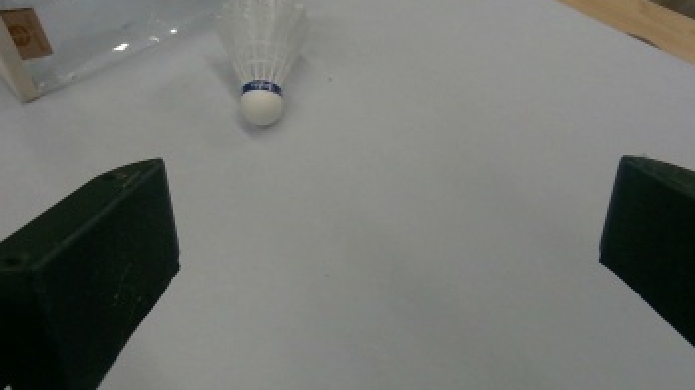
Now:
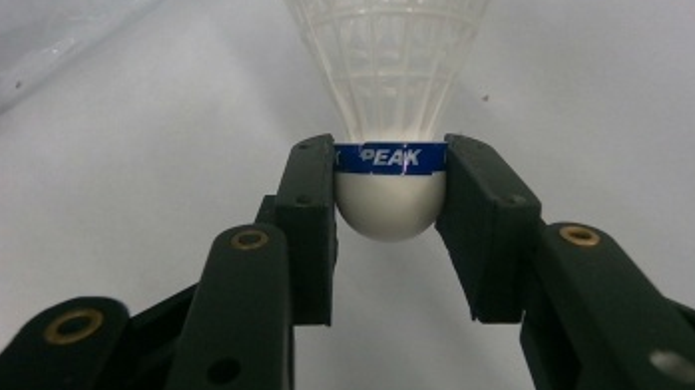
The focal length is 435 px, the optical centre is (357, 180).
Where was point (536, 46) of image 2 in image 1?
[355, 59]
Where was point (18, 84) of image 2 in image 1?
[72, 76]
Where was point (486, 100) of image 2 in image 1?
[330, 79]
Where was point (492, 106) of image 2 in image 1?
[333, 81]
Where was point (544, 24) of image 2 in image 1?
[359, 51]
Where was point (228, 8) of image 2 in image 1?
[199, 46]
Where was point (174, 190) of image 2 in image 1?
[159, 117]
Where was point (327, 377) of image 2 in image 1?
[239, 191]
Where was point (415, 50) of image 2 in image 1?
[284, 31]
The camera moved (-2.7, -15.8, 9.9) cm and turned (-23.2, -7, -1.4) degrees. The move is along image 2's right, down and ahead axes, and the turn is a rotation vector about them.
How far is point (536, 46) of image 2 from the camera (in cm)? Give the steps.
Match in image 1: (355, 59)
Lens distortion: small
Corrected for the turn = (355, 59) rotated by (23.2, 7, 1.4) degrees = (421, -171)
Shift in y = -171 - 46 = -217 px
Pixels from centre = -171 - 180 = -351 px
Depth = (focal length · move down - pixels from centre · move ahead) / shift = (435 · (-15.8) - (-351) · 9.9) / (-217) = (-6873 - (-3474.9)) / (-217) = -3398.1 / (-217) = 15.7 cm
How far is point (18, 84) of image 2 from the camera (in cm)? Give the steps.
Match in image 1: (72, 76)
Lens distortion: small
Corrected for the turn = (72, 76) rotated by (23.2, 7, 1.4) degrees = (100, -133)
Shift in y = -133 - 84 = -217 px
Pixels from centre = -133 - 180 = -313 px
Depth = (focal length · move down - pixels from centre · move ahead) / shift = (435 · (-15.8) - (-313) · 9.9) / (-217) = (-6873 - (-3098.7)) / (-217) = -3774.3 / (-217) = 17.4 cm
